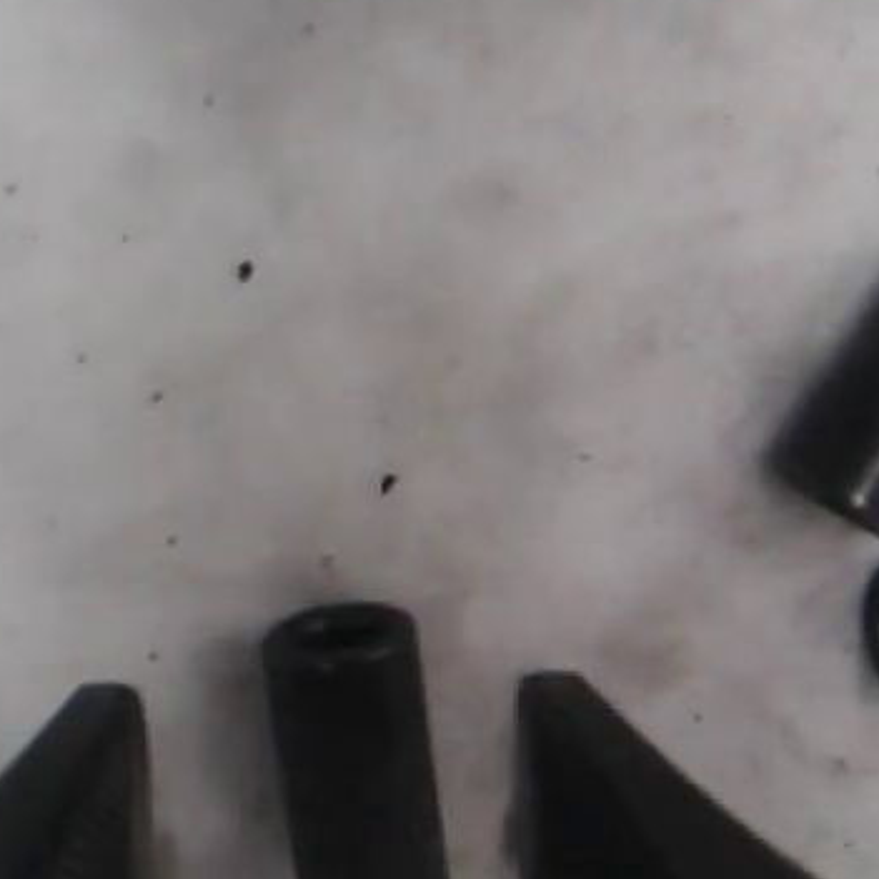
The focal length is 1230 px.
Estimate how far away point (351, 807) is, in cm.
13.4
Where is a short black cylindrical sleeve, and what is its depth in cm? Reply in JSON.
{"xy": [354, 770], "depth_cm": 13.3}
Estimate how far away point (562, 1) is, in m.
0.140
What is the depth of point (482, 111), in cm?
14.0
